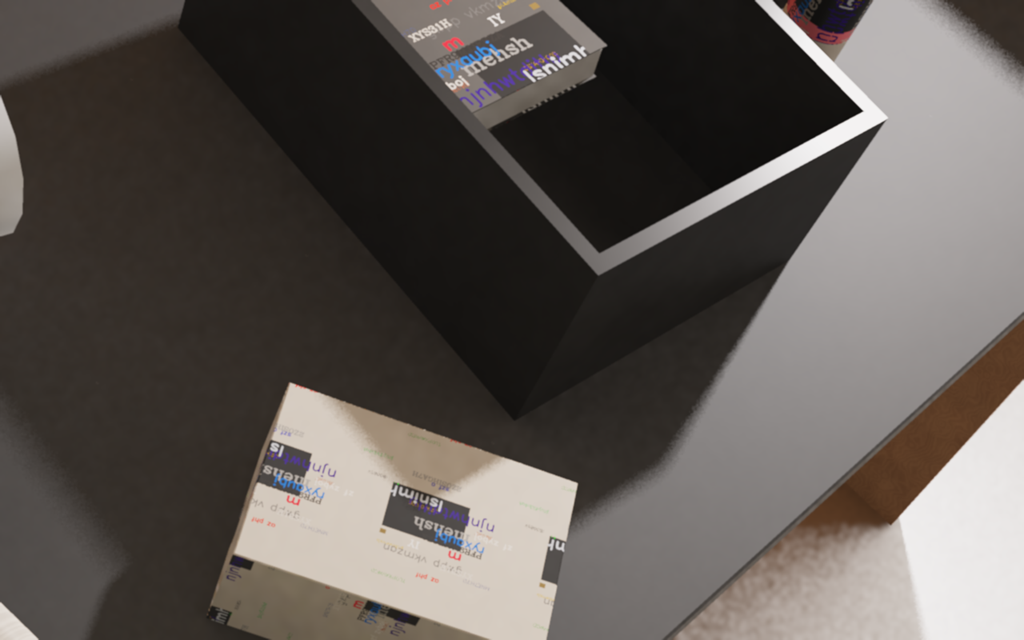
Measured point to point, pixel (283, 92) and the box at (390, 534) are 0.38 meters apart.
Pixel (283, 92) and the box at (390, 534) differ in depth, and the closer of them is the box at (390, 534).
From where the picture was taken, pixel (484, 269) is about 1.35 meters away.
